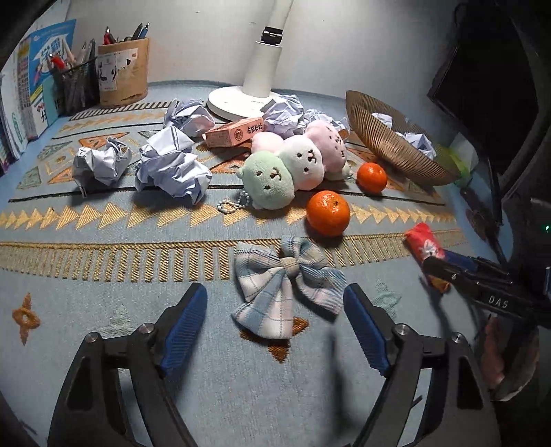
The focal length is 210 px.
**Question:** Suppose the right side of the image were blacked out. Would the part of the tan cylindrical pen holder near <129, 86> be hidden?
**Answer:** No

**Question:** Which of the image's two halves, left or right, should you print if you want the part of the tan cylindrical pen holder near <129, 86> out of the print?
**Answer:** Right

